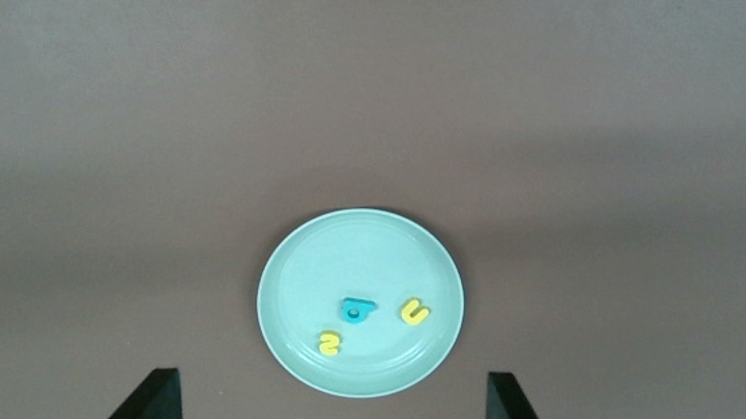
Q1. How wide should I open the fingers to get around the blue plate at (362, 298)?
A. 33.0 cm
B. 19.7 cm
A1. B

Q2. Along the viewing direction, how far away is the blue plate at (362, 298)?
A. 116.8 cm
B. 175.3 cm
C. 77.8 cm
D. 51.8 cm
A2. D

